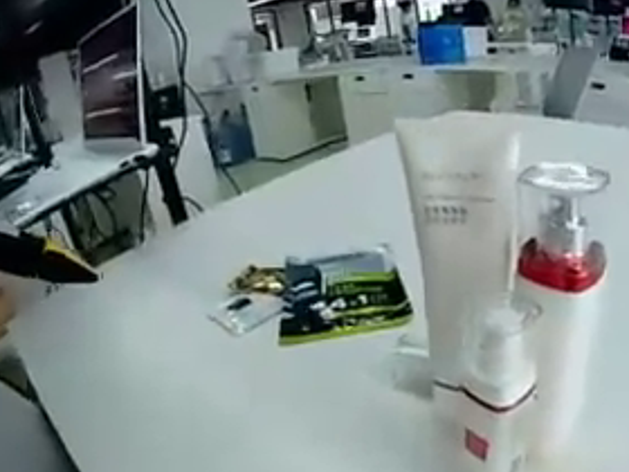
- How far is the red collar at 560,268 from me, looking through this camera? (in inches)
- 7.4 inches.
- Estimate depth: the tall white tube at 454,232. (in inches)
- Looks like 8.9 inches.
- From where the camera stands, is the red label at 477,443 or the point at 234,19 closer?
- Looks like the red label at 477,443.
- How far is the point at 73,430 from me, looking through this camera? (in inches)
- 13.3 inches from the camera.
- What's the range from the camera to the point at 221,25? (in inches)
- 165.6 inches or so.
- please estimate depth for the point at 430,183
(in inches)
- I'd estimate 8.8 inches.
